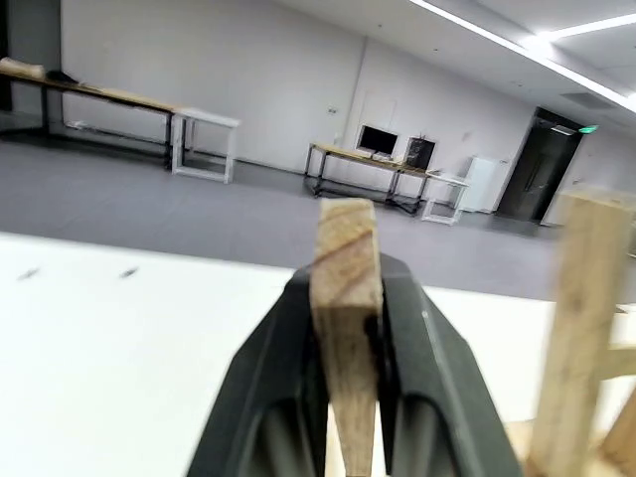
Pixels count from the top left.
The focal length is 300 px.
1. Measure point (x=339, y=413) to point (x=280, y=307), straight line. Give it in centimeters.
The distance is about 4cm.
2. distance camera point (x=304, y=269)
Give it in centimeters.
8cm or so.
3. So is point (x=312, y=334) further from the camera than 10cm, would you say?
no
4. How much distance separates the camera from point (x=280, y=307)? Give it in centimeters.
Somewhere near 7cm.
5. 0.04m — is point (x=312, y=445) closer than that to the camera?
no
